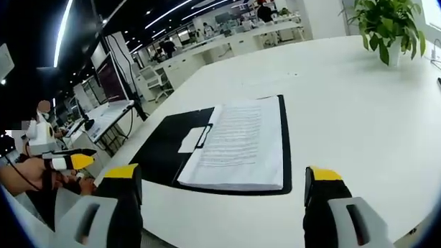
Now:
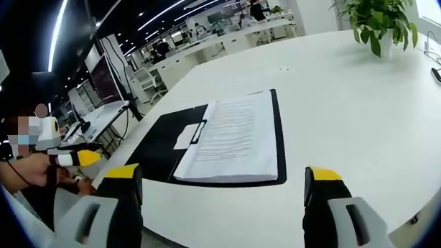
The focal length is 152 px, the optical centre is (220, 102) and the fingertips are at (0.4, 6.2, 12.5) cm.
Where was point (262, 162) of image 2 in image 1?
[268, 171]
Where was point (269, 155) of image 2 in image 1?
[275, 164]
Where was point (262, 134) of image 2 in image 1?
[269, 141]
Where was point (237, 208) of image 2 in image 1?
[240, 216]
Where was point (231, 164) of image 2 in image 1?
[237, 172]
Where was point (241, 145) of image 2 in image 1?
[248, 152]
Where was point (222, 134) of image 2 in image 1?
[228, 139]
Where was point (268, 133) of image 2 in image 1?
[275, 140]
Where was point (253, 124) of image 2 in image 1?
[260, 131]
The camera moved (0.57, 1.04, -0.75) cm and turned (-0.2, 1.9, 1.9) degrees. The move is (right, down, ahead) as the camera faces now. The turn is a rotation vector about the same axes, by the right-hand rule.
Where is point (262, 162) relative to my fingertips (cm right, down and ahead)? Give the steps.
Match in image 1: (268, 171)
Lens distortion: too large to triangulate
Estimated depth: about 24.8 cm
Right of the camera: about 7.6 cm
Down from the camera: about 10.7 cm
From the fingertips = (right, down, depth) - fingertips = (7.6, 10.7, 24.8) - (0.4, 6.2, 12.5) = (7.2, 4.5, 12.3) cm
Would closing now pinch that exact spot? no
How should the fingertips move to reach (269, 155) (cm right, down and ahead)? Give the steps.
Match in image 1: (275, 164)
Lens distortion: too large to triangulate
Estimated depth: about 25.5 cm
Right of the camera: about 9.1 cm
Down from the camera: about 9.6 cm
From the fingertips = (right, down, depth) - fingertips = (9.1, 9.6, 25.5) - (0.4, 6.2, 12.5) = (8.7, 3.4, 13.0) cm
Would closing now pinch that exact spot? no
